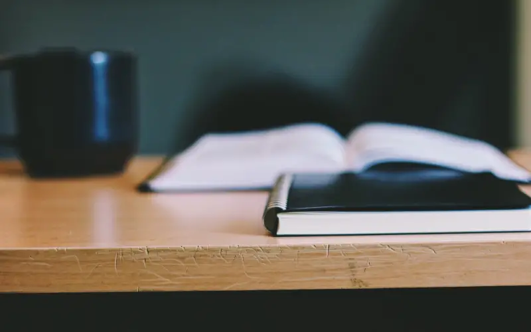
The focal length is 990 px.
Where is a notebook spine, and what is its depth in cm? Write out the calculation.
Location: (277, 202)
Opposite edges: (268, 230), (286, 174)
Size in the image = √((286 − 268)² + (230 − 174)²) = 59 px
Actual size ≈ 3.5 cm
Depth = focal length × actual size / size in the image = 990 × 3.5 / 59 = 58.7 cm
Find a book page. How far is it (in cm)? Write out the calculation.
Location: (253, 157)
Opposite edges: (151, 182), (344, 142)
Size in the image = √((344 − 151)² + (182 − 142)²) = 197 px
Actual size ≈ 14.7 cm
Depth = focal length × actual size / size in the image = 990 × 14.7 / 197 = 73.9 cm
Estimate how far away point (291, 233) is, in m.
0.57
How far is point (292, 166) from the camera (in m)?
0.73
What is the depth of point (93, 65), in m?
0.76
